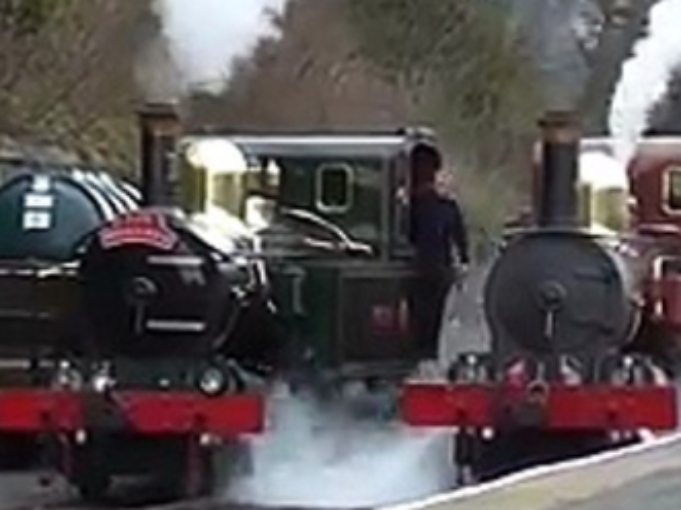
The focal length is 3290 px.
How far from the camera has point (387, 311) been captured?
25.3 meters

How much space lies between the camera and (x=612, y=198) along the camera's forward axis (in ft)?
87.4

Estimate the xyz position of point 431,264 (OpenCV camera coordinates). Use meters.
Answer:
(0.71, 0.07, 25.93)

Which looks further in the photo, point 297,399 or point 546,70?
point 546,70

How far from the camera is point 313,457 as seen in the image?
25.4 metres

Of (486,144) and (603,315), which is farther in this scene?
(486,144)

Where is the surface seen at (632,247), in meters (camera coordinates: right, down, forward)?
(2.28, -0.06, 25.62)

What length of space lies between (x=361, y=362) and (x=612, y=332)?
2.22 m

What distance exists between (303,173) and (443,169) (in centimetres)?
152

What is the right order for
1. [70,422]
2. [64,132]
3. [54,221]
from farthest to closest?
[64,132] → [54,221] → [70,422]

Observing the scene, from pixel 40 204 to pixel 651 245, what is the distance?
509 cm

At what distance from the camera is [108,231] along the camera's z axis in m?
23.2

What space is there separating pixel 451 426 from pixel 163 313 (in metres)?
2.38

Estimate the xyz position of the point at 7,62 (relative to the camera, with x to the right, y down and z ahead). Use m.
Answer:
(-3.97, -2.29, 39.32)

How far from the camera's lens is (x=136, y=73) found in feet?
109

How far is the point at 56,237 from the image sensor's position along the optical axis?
89.1 feet

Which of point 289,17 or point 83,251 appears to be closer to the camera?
point 83,251

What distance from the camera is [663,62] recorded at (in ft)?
110

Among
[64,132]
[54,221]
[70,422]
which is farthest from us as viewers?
[64,132]

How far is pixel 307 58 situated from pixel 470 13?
730cm

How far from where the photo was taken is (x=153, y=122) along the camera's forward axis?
23.9m

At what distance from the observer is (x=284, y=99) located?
108ft

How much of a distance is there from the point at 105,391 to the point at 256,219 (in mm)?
3190
